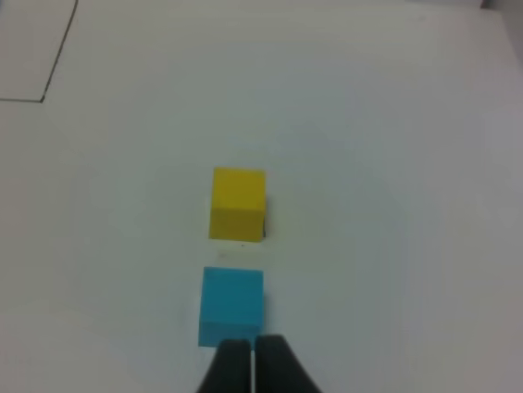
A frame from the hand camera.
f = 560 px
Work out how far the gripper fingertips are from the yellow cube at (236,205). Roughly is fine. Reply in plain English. The separation between the fingertips and the yellow cube at (236,205) measures 0.29 metres.
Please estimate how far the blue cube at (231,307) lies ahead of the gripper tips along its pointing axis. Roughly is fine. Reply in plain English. The forward distance from the fingertips along the gripper's pointing direction to the blue cube at (231,307) is 0.21 metres.
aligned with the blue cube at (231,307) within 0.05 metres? No.
